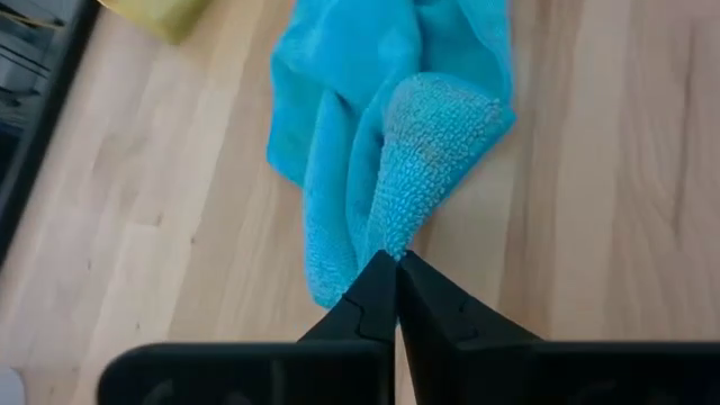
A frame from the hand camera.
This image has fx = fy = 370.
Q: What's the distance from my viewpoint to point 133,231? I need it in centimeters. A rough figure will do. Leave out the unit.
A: 33
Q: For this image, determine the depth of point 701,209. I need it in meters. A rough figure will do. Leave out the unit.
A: 0.16
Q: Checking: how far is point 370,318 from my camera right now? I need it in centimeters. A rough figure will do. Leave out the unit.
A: 7
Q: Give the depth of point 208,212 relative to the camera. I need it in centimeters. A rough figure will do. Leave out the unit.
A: 29
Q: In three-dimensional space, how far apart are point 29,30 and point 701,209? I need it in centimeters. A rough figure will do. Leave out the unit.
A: 348
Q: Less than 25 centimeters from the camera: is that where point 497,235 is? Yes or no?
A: yes
